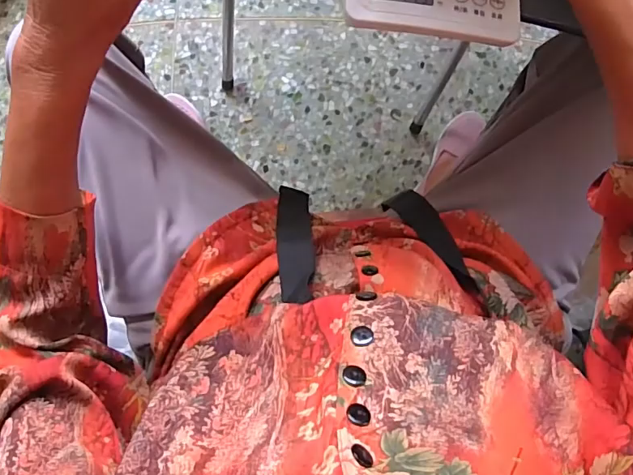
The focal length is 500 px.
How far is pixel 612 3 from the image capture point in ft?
0.696

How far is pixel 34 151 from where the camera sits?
0.747ft

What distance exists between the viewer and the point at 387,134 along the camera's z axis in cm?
87.2

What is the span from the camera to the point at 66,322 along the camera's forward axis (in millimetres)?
301

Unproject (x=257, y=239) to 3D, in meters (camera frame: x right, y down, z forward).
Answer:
(-0.053, 0.002, 0.453)

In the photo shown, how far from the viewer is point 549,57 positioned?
473mm

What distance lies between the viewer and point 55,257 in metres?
0.268

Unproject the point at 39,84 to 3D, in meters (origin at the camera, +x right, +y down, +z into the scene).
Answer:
(-0.136, -0.078, 0.211)

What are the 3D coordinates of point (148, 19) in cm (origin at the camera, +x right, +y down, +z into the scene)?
(-31.0, -40.9, 82.6)

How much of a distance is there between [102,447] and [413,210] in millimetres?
350

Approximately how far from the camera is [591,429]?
0.746 feet

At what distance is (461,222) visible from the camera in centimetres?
45.6

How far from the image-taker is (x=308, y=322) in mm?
290

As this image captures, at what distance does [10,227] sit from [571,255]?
1.505 feet
